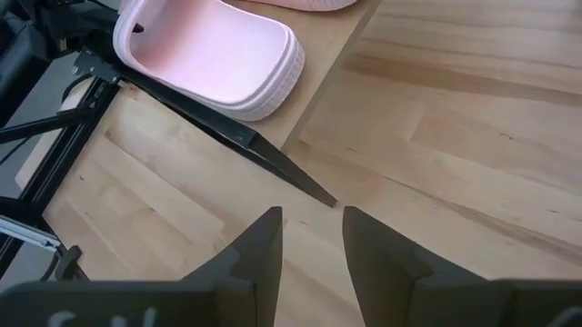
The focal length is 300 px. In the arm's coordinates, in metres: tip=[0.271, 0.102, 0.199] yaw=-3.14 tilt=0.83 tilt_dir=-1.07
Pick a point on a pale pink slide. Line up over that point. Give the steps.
Pale pink slide: at (216, 51)
Where the gripper would land: (402, 252)
Error right in the image: about -0.101 m
Error up in the image: about 0.147 m
Image right, in the arm's axes = (cos(yaw), sin(yaw)) = (cos(-3.14), sin(-3.14)) = (-1.000, -0.002)
Image up, in the arm's axes = (-sin(yaw), cos(yaw)) = (0.002, -1.000)
Move = error right * image right + error up * image up = -0.101 * (-1.000, -0.002) + 0.147 * (0.002, -1.000) = (0.101, -0.147) m
Target = tip + move = (0.271, 0.102) + (0.101, -0.147) = (0.372, -0.045) m
Distance to move = sqrt(0.101^2 + (-0.147)^2) = 0.178 m
Already lined up (within 0.02 m)? 0.178 >= 0.02, so no
